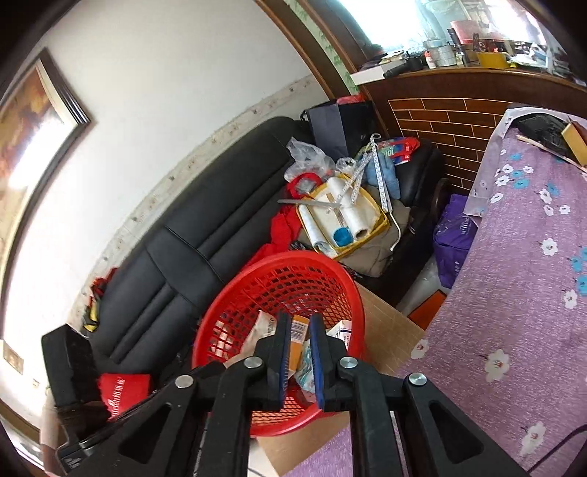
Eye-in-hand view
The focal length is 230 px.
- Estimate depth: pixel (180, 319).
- Maybe 906 millimetres.
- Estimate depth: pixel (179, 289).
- Maybe 904 millimetres.
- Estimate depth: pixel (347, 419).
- Maybe 259 millimetres.
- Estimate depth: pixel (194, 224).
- Maybe 914 millimetres.
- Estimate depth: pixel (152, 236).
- Maybe 884 millimetres.
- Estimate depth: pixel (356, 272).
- Maybe 643 millimetres.
